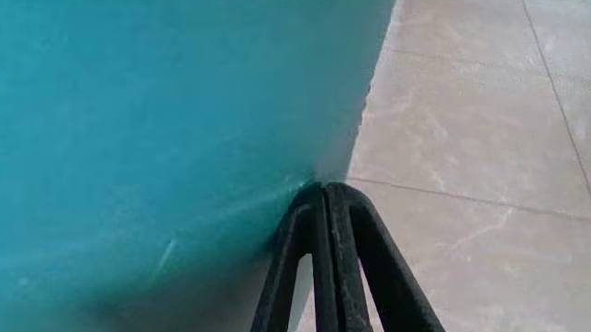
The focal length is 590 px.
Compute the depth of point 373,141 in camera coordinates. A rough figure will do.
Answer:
about 130 cm
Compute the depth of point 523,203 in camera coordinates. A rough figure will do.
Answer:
about 119 cm
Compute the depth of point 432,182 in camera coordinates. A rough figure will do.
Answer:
about 122 cm
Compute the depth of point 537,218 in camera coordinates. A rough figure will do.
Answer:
about 116 cm
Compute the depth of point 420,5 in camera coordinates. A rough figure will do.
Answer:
about 192 cm
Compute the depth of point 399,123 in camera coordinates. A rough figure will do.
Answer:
about 138 cm
